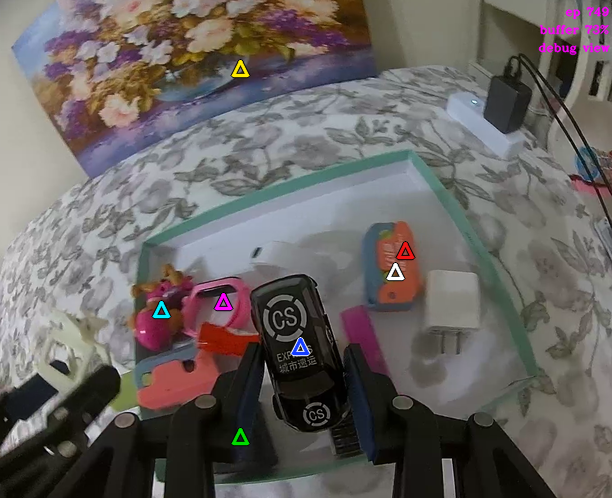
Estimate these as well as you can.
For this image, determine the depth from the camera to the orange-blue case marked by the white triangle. 19.5 cm
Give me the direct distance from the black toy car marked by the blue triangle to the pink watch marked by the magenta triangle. 14.8 cm
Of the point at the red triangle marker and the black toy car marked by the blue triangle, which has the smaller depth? The black toy car marked by the blue triangle
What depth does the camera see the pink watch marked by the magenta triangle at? 23.3 cm
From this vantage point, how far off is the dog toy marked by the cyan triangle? 20.2 cm
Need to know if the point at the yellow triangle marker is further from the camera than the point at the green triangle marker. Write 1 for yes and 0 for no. 1
